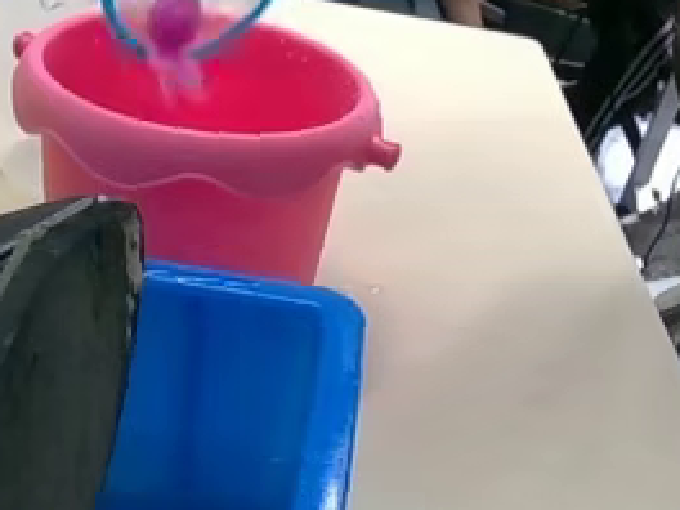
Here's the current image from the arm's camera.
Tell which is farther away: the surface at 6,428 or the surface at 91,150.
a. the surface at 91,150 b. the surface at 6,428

a

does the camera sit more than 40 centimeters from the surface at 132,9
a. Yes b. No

b

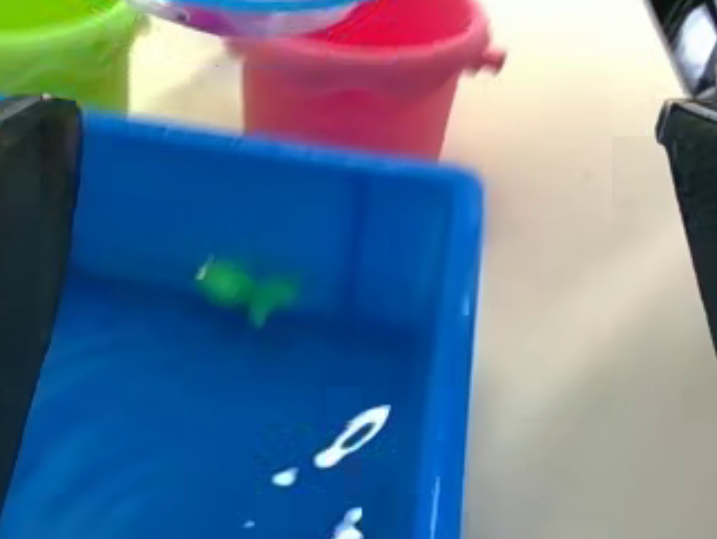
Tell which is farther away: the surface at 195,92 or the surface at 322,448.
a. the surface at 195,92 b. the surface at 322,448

a

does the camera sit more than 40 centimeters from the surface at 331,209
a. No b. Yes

a

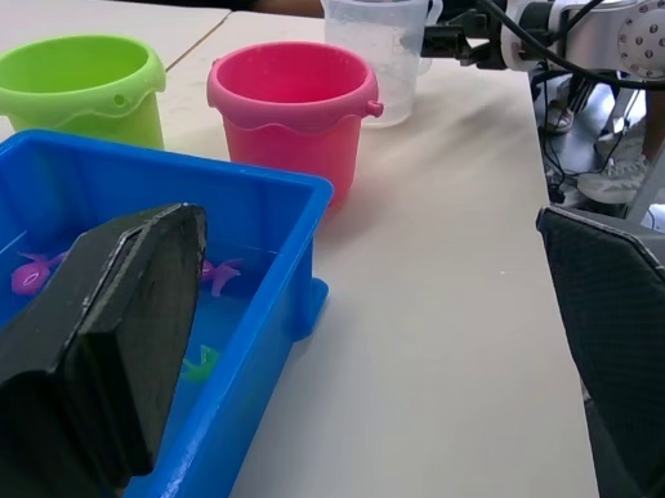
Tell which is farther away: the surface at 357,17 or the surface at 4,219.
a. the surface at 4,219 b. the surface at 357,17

b

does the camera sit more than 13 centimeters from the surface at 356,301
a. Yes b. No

a

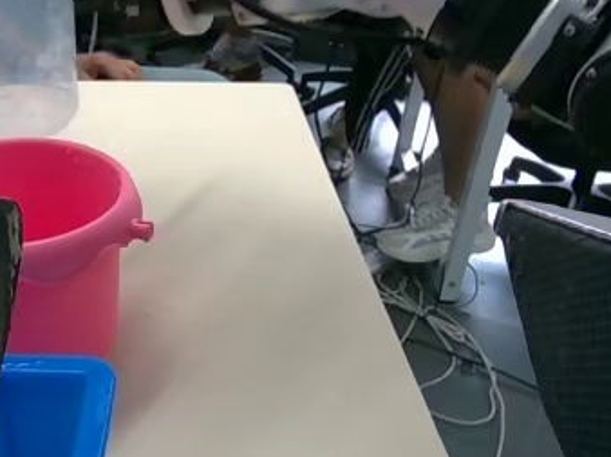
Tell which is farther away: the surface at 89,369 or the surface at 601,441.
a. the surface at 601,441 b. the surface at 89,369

b

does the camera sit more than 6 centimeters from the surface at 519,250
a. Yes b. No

a

